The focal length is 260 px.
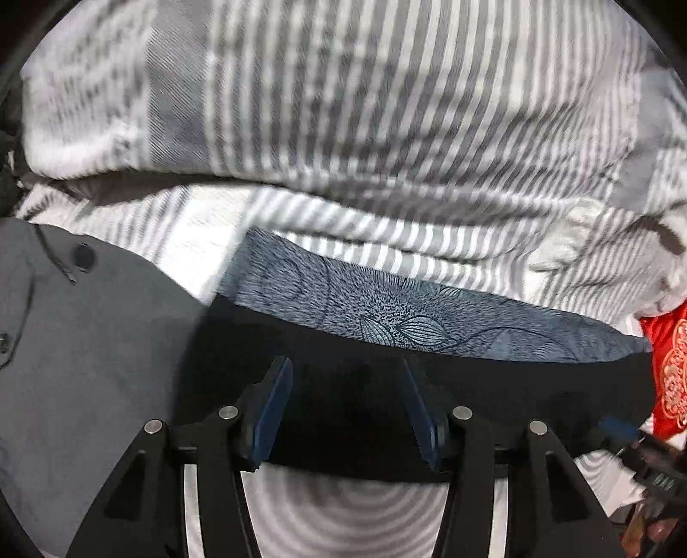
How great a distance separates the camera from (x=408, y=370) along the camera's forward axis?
0.106 meters

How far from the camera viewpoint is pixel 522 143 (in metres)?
0.144

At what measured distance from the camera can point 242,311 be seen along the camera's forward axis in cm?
16.4

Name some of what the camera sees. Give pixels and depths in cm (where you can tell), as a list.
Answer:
- black pants (493,399): 18.0 cm
- striped bedding (386,128): 15.3 cm
- grey garment (98,343)

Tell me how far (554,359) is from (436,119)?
0.858 ft

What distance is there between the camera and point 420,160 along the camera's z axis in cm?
17.2

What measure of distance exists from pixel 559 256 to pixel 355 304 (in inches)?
9.68

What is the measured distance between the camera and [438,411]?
0.256ft

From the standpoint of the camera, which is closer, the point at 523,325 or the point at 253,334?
the point at 253,334

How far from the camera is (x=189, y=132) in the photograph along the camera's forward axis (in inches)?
5.52

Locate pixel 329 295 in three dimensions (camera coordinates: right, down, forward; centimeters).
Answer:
(-1.0, 0.1, 18.0)

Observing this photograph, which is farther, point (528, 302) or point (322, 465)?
point (528, 302)

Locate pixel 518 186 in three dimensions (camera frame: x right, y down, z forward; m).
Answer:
(0.150, -0.092, 0.178)

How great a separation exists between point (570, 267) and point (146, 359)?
0.434 metres

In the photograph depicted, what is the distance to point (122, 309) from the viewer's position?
0.145 metres

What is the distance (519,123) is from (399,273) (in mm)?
158

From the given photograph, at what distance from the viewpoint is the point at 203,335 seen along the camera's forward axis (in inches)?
6.10
